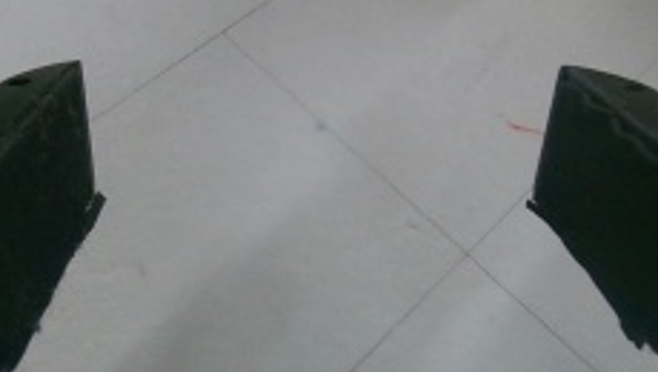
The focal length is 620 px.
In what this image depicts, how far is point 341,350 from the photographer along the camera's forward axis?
0.14 metres

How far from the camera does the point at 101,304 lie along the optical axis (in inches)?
5.52

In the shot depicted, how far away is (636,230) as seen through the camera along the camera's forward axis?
0.09m

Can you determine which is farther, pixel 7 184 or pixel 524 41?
pixel 524 41

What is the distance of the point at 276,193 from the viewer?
0.16 meters

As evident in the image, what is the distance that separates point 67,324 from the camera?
137 millimetres

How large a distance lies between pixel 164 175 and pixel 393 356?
71mm

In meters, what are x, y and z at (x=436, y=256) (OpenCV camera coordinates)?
(0.026, 0.017, 0.154)

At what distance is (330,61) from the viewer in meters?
0.18

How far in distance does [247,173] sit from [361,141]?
3.2 centimetres

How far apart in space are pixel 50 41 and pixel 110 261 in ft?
0.23

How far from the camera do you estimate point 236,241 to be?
150mm

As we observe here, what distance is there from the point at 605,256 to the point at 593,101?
2.2 centimetres

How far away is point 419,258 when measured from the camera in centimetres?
15.3

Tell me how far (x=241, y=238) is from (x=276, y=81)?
0.05 metres

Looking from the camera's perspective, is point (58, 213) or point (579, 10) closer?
point (58, 213)

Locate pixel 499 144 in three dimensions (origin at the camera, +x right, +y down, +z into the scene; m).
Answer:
(0.045, -0.011, 0.171)

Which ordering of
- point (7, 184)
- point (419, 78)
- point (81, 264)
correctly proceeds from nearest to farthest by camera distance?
point (7, 184)
point (81, 264)
point (419, 78)

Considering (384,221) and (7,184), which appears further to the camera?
(384,221)

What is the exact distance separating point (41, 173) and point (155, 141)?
3.02 inches

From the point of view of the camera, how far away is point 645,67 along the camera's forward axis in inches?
7.38

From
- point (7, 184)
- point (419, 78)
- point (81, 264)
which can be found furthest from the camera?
point (419, 78)

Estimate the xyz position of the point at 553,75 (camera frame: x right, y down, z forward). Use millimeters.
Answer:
(64, -32, 183)
